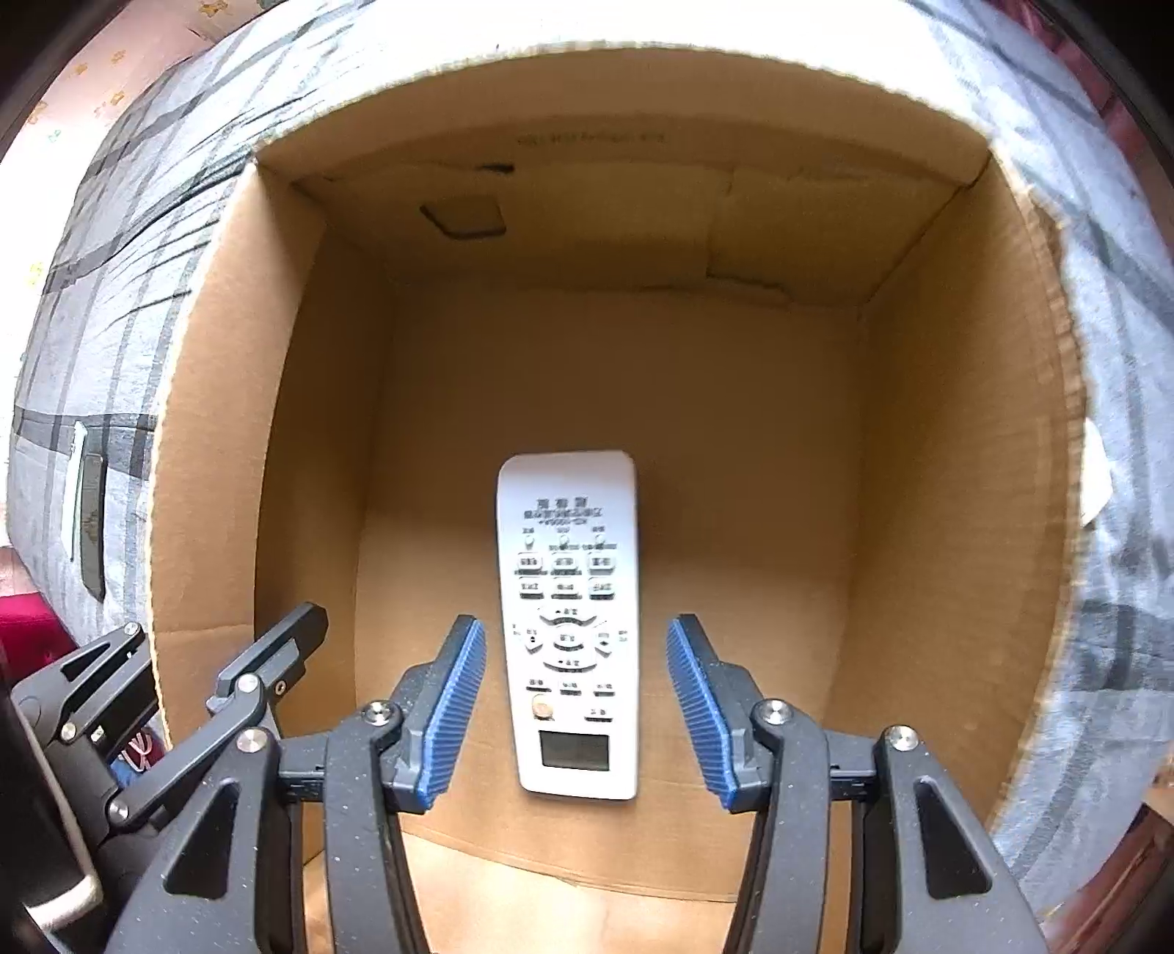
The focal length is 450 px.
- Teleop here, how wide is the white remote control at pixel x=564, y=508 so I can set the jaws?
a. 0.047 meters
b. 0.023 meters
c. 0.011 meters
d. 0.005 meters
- a. 0.047 meters
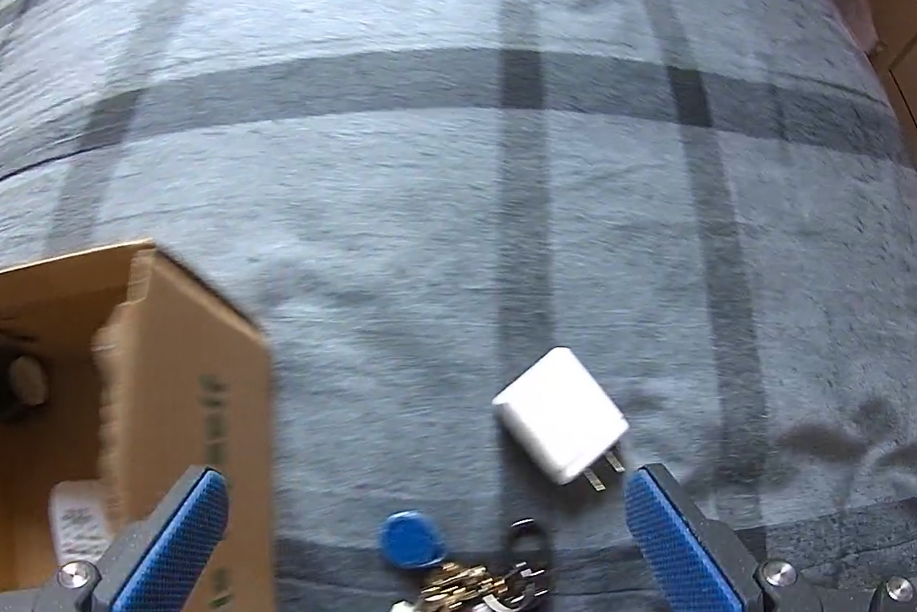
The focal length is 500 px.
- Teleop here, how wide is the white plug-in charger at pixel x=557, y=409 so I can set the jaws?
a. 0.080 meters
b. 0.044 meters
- b. 0.044 meters
